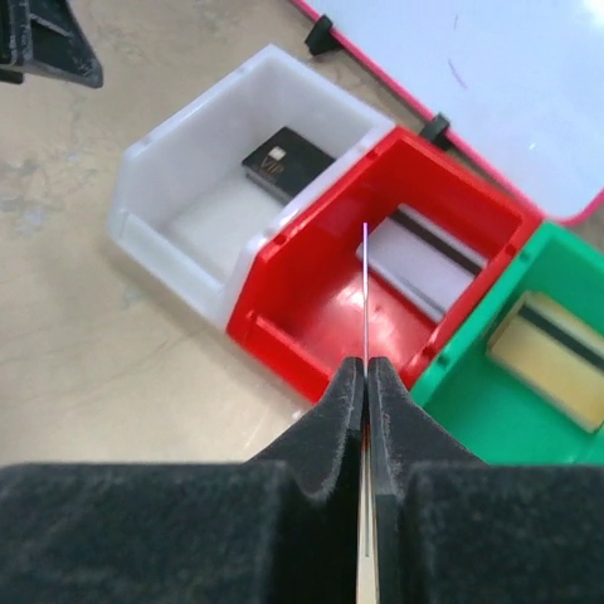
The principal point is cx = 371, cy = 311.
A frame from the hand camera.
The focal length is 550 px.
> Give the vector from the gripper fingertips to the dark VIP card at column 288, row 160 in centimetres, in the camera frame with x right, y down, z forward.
[-6.5, -13.6, 28.9]
